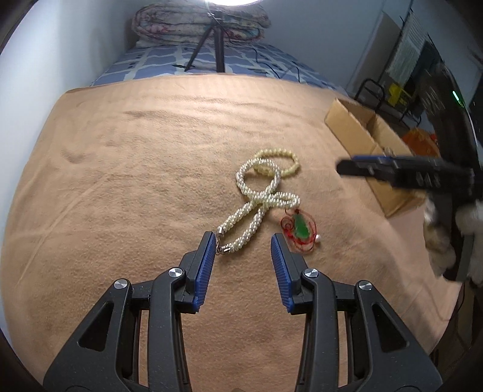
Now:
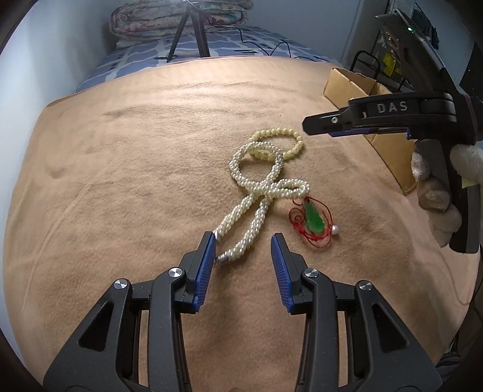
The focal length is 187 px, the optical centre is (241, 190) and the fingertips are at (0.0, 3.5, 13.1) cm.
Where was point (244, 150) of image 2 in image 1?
[249, 165]
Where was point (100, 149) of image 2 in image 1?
[120, 145]
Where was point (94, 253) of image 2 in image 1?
[110, 234]
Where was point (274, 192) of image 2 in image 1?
[270, 202]
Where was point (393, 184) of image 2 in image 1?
[376, 208]
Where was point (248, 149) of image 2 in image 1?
[252, 165]
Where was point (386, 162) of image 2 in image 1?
[374, 190]
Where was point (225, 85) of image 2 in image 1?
[237, 104]
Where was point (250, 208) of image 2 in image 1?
[250, 213]
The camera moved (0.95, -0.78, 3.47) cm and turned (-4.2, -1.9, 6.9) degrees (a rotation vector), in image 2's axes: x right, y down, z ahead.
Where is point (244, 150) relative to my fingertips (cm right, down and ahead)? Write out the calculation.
Match in image 1: (249, 165)
Lens distortion: small
Without the rotation = (249, 165) rotated by (4.2, 1.9, -6.9) degrees = (251, 150)
Shift in x = 251 - 244 = 7 px, too small to triangulate
Depth: about 18.7 cm
Right of the camera = (x - centre x) * depth / focal length = (244 - 241) * 18.7 / 187 = 0.3 cm
Down from the camera = (y - centre y) * depth / focal length = (150 - 190) * 18.7 / 187 = -4.0 cm
Offset = (right, down, depth) - fingertips = (0.3, -4.0, 18.7) - (0.0, 3.5, 13.1) = (0.3, -7.5, 5.6) cm
Is that point where the fingertips would close? no
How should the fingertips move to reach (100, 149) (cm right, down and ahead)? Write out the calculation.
Match in image 1: (120, 145)
Lens distortion: too large to triangulate
Depth: about 18.0 cm
Right of the camera: about -17.6 cm
Down from the camera: about -5.1 cm
Offset = (right, down, depth) - fingertips = (-17.6, -5.1, 18.0) - (0.0, 3.5, 13.1) = (-17.6, -8.6, 4.9) cm
Is that point where the fingertips would close? no
